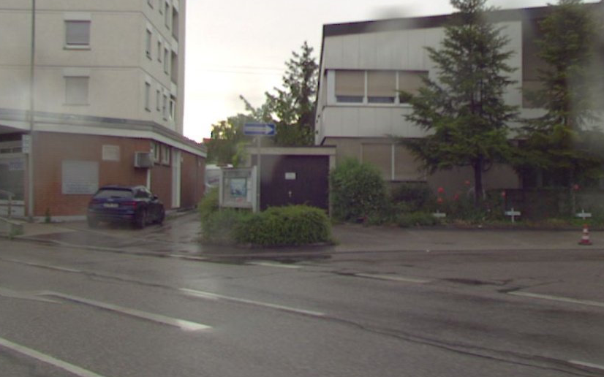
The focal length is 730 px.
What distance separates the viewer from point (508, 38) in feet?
89.5

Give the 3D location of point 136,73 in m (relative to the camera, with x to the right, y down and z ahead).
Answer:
(-8.36, -5.68, 37.15)

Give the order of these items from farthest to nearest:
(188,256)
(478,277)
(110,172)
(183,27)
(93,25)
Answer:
1. (183,27)
2. (93,25)
3. (110,172)
4. (188,256)
5. (478,277)

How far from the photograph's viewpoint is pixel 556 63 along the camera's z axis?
952 inches

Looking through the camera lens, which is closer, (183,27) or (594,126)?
(594,126)

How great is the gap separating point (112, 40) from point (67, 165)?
36.9 feet

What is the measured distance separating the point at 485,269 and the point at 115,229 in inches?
617

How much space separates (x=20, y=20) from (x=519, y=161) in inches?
1039

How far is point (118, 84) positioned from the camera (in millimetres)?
37139

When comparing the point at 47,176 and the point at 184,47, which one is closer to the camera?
the point at 47,176

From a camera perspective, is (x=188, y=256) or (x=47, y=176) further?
(x=47, y=176)

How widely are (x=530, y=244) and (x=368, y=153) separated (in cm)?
971

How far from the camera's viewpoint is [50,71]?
37107 millimetres

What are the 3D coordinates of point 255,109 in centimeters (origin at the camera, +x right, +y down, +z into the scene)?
(-194, -327, 3123)

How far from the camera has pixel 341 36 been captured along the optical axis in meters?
27.2

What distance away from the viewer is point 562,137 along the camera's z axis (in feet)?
75.2

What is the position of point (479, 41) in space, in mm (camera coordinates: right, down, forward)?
(5962, -4818, 24100)

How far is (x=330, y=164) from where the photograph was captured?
84.6 ft

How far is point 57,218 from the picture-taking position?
27.6m

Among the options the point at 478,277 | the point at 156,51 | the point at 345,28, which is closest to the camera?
the point at 478,277

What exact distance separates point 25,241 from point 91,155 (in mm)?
7046

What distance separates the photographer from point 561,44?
2441cm

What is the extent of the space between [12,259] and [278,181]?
12.0m
